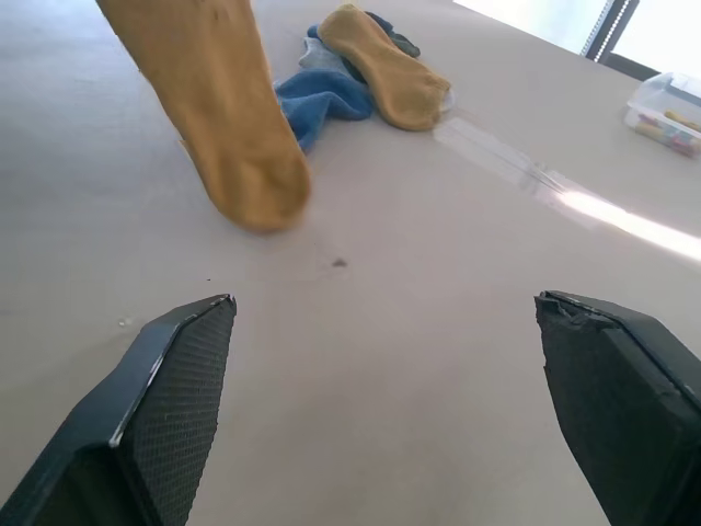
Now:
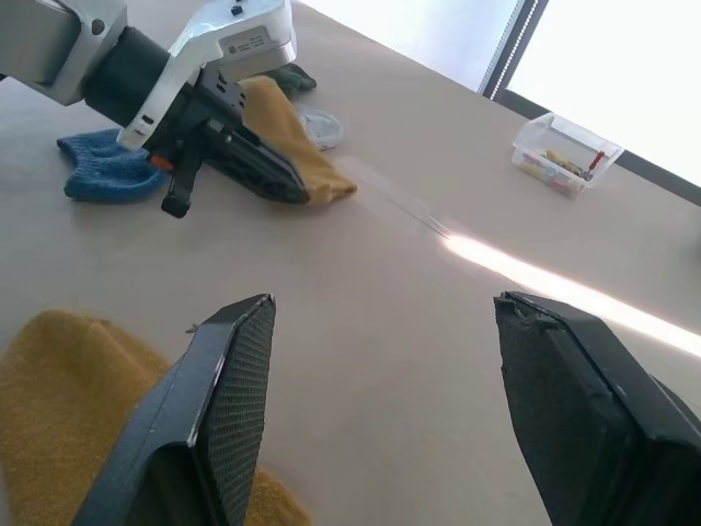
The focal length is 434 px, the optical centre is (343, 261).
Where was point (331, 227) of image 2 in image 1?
[450, 181]
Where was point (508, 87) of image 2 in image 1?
[614, 50]
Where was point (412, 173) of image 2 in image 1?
[522, 134]
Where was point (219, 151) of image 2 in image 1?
moved
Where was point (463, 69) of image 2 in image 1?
[564, 33]
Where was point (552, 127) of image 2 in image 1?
[672, 86]
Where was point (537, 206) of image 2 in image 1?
[655, 167]
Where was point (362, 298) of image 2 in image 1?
[486, 244]
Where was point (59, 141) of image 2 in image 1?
hidden
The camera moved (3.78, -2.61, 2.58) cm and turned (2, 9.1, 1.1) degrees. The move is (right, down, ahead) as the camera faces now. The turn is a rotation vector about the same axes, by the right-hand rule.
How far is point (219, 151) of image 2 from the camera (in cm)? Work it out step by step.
In image 1: it moved, so can't triangulate
Estimated depth ≈ 27.4 cm
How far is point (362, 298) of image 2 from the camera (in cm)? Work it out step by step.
In image 1: (486, 244)
Lens distortion: small
Without the rotation = (486, 244) rotated by (-2, -9.1, -1.1) degrees = (413, 258)
Parallax in x = 413 - 362 = 51 px
Pixels from centre = 413 - 343 = 70 px
Depth = (focal length * move right - pixels from centre * move ahead) / parallax = (434 * 3.78 - 70 * 2.58) / 51 = (1640.52 - 180.6) / 51 = 1459.92 / 51 = 28.6 cm
